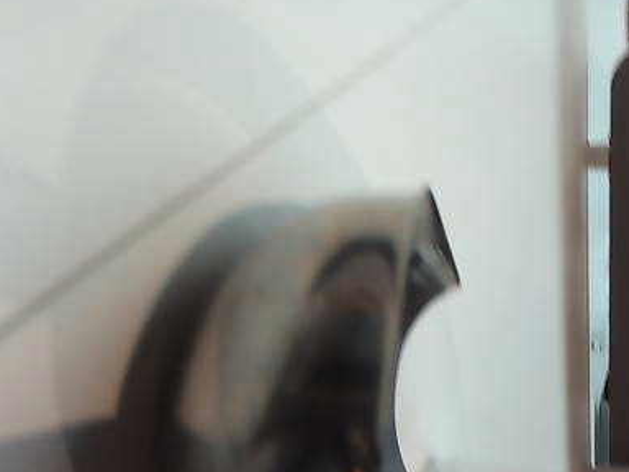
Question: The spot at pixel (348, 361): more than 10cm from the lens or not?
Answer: Yes.

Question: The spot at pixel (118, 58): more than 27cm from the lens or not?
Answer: No.

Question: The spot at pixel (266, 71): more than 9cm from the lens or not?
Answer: Yes.

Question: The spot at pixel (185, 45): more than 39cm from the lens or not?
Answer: No.

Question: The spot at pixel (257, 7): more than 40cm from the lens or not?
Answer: No.

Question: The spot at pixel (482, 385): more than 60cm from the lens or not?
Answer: No.

